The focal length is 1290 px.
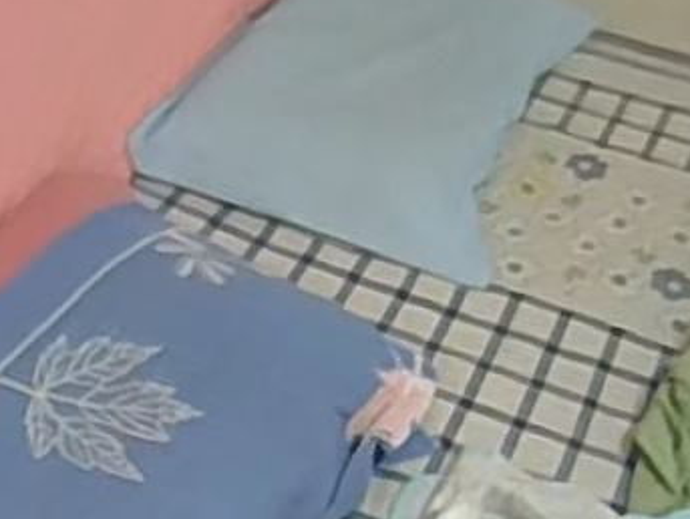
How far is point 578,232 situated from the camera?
5.149ft

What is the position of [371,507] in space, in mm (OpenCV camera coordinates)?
(25, 232, 1200)

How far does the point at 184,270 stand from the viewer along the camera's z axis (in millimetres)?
1251

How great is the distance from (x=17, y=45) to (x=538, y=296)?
628 millimetres

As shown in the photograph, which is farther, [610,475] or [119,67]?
[119,67]

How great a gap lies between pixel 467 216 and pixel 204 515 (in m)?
0.631

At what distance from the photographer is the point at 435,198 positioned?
1.575 metres

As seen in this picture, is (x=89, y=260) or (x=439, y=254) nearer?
(x=89, y=260)

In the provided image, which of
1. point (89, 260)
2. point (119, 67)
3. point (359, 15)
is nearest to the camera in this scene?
point (89, 260)

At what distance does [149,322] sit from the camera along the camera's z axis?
118.8 centimetres

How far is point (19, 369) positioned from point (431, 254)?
0.563 meters

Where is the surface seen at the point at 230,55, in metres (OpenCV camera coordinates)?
(-0.147, -0.260, 1.668)

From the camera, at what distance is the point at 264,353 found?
3.982ft

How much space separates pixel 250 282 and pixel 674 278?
53.8 centimetres

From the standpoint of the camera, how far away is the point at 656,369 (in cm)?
140.1

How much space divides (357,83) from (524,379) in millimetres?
524

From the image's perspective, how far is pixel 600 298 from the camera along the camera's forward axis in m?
1.483

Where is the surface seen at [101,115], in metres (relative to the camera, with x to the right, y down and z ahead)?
(-0.267, -0.157, 1.421)

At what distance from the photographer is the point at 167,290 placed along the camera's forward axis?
1222 millimetres

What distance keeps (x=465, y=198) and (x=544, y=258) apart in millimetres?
128

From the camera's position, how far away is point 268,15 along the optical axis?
1.775 meters

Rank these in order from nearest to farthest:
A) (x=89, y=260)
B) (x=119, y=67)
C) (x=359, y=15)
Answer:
(x=89, y=260) < (x=119, y=67) < (x=359, y=15)

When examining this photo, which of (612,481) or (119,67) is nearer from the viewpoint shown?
(612,481)
